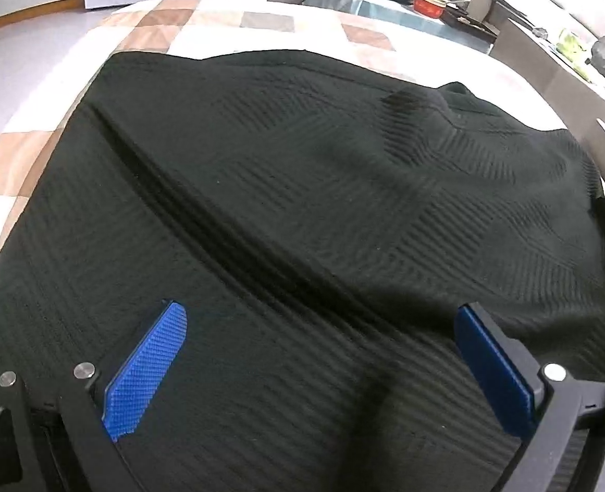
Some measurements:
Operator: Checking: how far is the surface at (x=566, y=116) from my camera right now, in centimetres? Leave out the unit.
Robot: 57.0
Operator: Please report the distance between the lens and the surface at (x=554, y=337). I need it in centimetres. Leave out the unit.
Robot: 15.7
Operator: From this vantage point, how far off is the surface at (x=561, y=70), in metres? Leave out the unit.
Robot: 0.572
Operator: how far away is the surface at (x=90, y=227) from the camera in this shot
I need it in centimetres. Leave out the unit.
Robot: 14.4
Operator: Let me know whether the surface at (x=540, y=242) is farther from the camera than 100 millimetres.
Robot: yes
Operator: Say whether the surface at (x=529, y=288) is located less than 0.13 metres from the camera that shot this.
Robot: no
